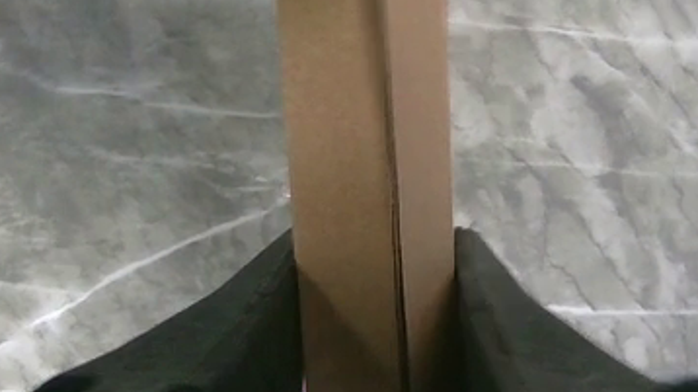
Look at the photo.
The straight-line distance between the gripper tips and the sharp brown cardboard paper box at x=363, y=8 is 5.6cm.
